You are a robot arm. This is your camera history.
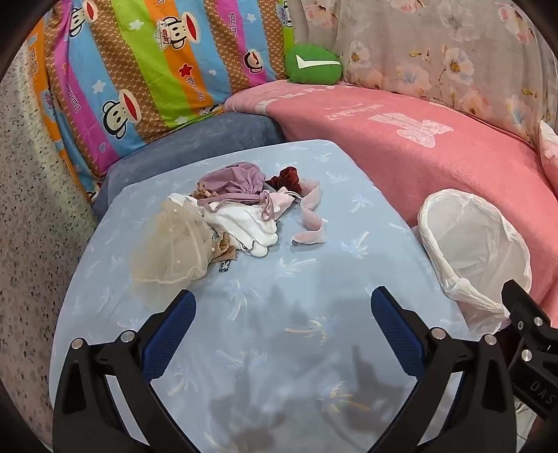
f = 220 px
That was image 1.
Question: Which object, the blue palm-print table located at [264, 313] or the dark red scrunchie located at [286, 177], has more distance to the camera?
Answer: the dark red scrunchie

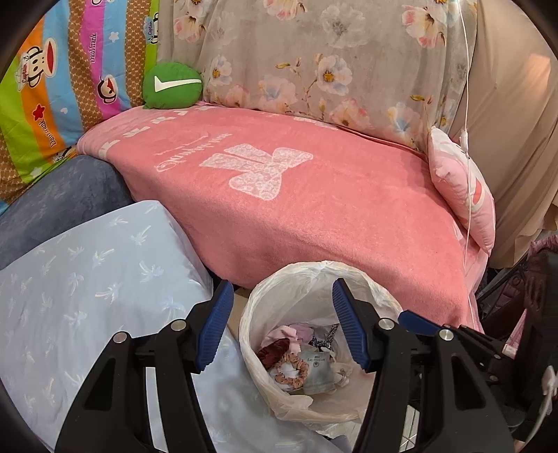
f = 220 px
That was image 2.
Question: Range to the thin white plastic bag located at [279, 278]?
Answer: 31.2 centimeters

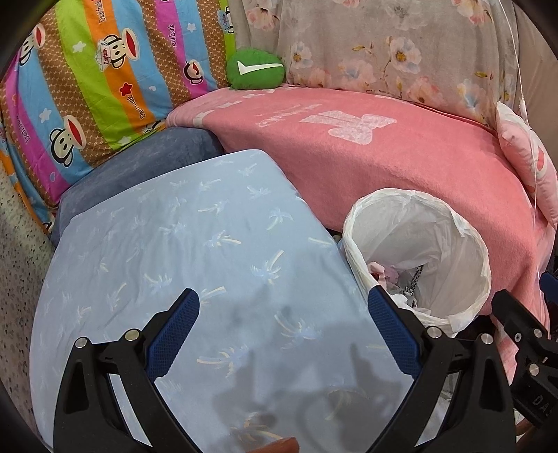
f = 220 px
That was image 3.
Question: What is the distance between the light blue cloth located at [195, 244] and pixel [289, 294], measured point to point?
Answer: 16.8 centimeters

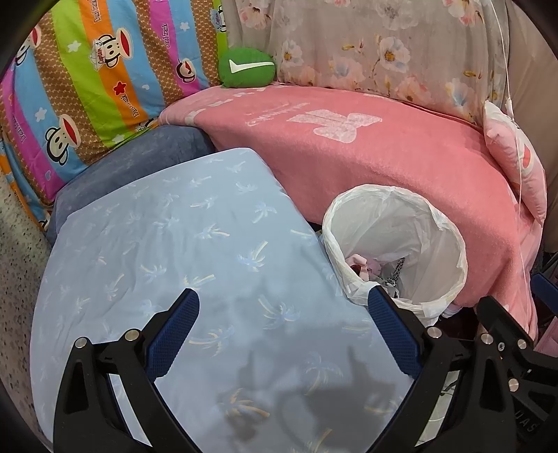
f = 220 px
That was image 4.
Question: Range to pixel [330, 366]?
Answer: 19.0 centimeters

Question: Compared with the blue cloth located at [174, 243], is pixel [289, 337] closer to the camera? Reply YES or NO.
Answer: YES

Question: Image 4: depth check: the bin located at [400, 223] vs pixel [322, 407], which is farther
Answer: the bin located at [400, 223]

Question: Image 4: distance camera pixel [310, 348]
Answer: 20.7 centimeters

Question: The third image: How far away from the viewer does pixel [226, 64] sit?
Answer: 98.8 centimeters

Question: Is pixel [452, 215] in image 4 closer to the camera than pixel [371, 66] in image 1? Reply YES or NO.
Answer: YES

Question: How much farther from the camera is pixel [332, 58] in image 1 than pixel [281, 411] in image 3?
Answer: 84.2 centimeters

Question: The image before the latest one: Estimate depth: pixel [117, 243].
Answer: 32.6 centimeters

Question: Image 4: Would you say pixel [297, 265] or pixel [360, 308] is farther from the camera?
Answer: pixel [297, 265]

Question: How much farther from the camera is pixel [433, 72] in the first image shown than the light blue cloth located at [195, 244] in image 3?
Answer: 30.3 centimeters

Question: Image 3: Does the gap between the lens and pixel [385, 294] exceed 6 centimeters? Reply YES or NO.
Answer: YES

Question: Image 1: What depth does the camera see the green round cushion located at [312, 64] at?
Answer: 99.6 centimeters

